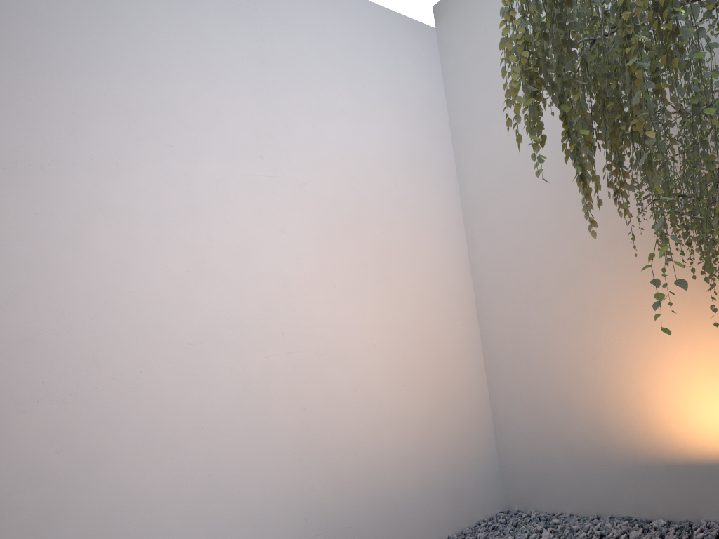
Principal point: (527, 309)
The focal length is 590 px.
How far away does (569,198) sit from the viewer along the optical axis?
334 centimetres

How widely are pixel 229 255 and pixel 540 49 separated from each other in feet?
6.22

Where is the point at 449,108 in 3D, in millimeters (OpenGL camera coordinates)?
(-537, 1340, -3935)

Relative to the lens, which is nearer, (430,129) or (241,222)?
(241,222)

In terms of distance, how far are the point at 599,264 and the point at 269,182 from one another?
174cm

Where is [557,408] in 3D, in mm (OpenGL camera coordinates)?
(199, -582, -3456)

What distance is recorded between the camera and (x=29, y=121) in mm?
2208

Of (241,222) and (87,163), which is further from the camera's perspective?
(241,222)

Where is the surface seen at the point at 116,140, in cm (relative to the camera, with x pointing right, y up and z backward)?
(-169, 69, -242)

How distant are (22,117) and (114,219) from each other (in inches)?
17.8

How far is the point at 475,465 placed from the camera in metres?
3.62

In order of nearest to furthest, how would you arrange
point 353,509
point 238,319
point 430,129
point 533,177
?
point 238,319 → point 353,509 → point 533,177 → point 430,129

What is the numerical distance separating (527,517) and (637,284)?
1.53 metres

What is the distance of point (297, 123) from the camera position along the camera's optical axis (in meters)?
3.07

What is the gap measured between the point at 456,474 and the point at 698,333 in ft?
5.34

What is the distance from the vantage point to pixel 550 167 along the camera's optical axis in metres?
3.42

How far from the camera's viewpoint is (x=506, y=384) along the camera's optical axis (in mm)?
3705

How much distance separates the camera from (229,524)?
2.51m

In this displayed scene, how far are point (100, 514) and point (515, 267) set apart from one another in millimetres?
2306

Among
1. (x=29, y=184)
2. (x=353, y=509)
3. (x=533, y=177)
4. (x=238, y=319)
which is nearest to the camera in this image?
(x=29, y=184)

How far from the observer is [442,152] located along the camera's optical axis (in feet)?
12.6

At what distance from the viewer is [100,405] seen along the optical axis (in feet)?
7.32

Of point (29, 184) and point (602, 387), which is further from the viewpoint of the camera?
point (602, 387)
